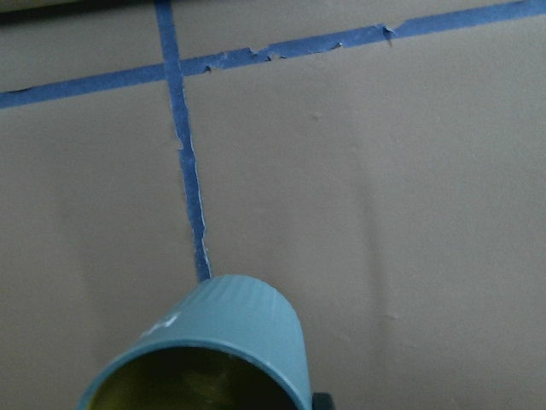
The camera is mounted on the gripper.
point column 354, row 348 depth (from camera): 9 inches.
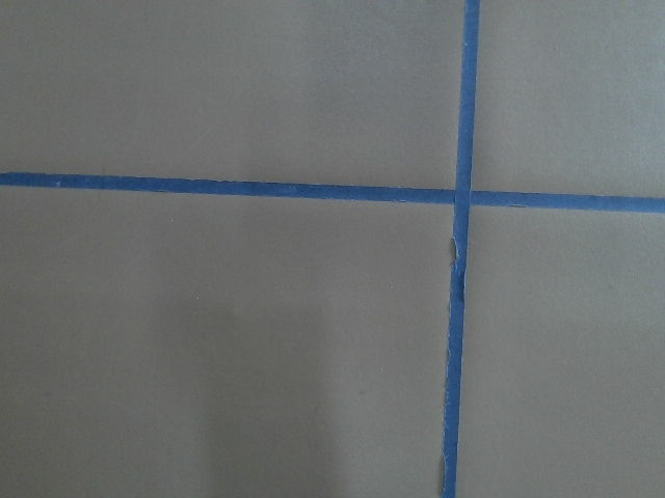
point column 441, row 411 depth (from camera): 13 inches.
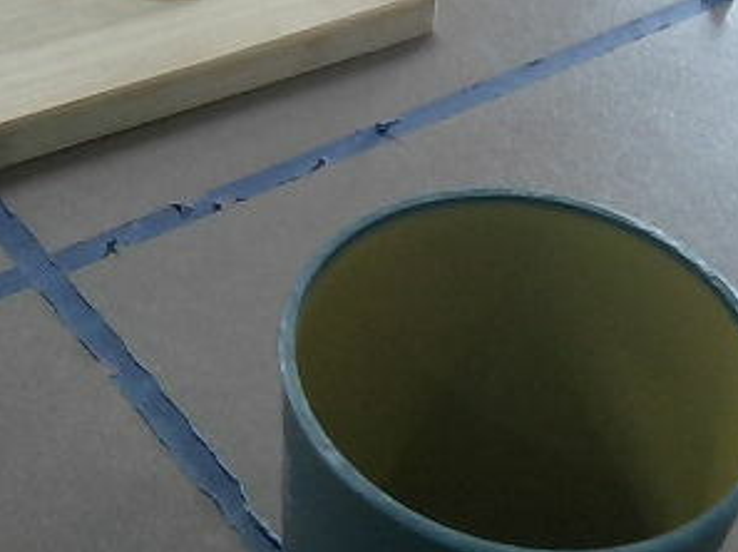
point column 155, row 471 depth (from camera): 11 inches.
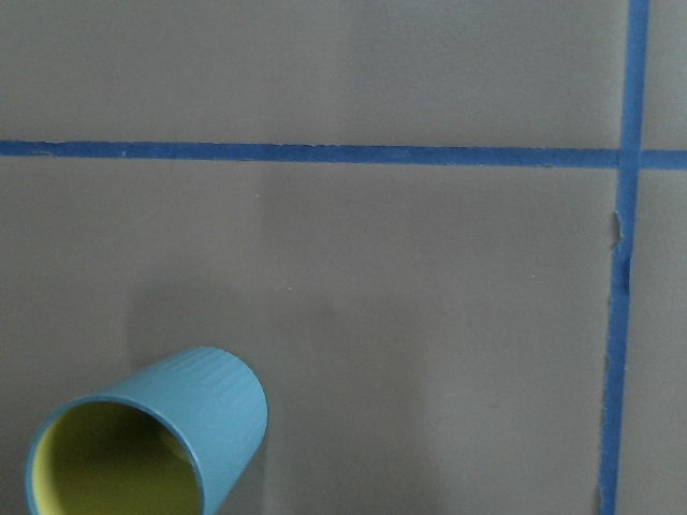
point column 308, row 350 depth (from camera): 12 inches.
